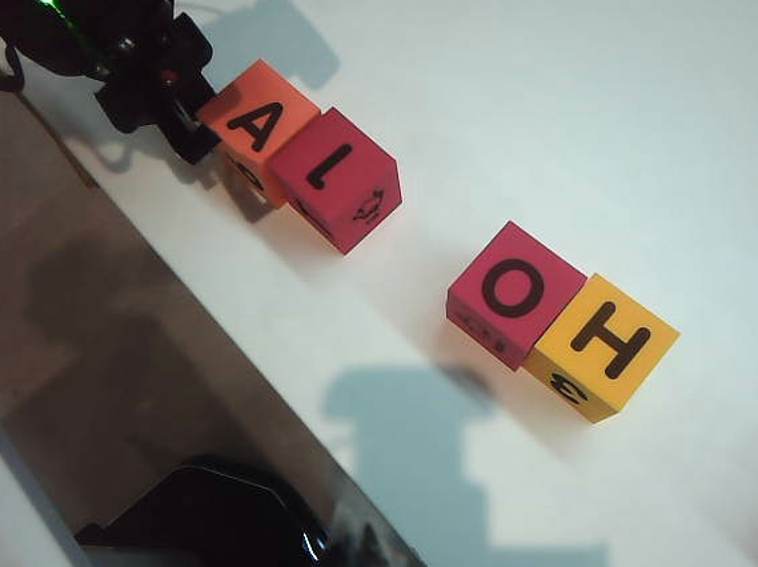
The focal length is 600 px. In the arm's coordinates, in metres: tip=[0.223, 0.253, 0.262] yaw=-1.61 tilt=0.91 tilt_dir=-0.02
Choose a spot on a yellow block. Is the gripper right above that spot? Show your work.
Yellow block: at (606, 342)
Spot straight below the gripper: (413, 529)
Offset right in the image ≈ 0.094 m
Offset up in the image ≈ 0.086 m
Image right, in the arm's axes = (cos(yaw), sin(yaw)) = (cos(-1.61), sin(-1.61)) = (-0.039, -0.999)
Image up, in the arm's axes = (-sin(yaw), cos(yaw)) = (0.999, -0.039)
Move = offset right * image right + offset up * image up = 0.094 * (-0.039, -0.999) + 0.086 * (0.999, -0.039) = (0.082, -0.097) m
Target = tip + move = (0.223, 0.253) + (0.082, -0.097) = (0.305, 0.156) m
Length of the move = sqrt(0.082^2 + (-0.097)^2) = 0.127 m
Lined up (within 0.02 m)? 0.127 >= 0.02, so no
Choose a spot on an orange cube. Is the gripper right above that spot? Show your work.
Orange cube: at (260, 111)
Spot straight below the gripper: (413, 529)
Offset right in the image ≈ -0.087 m
Offset up in the image ≈ 0.217 m
Image right, in the arm's axes = (cos(yaw), sin(yaw)) = (cos(-1.61), sin(-1.61)) = (-0.039, -0.999)
Image up, in the arm's axes = (-sin(yaw), cos(yaw)) = (0.999, -0.039)
Move = offset right * image right + offset up * image up = -0.087 * (-0.039, -0.999) + 0.217 * (0.999, -0.039) = (0.220, 0.078) m
Target = tip + move = (0.223, 0.253) + (0.220, 0.078) = (0.443, 0.331) m
Length of the move = sqrt(0.220^2 + 0.078^2) = 0.233 m
Lined up (within 0.02 m)? 0.233 >= 0.02, so no
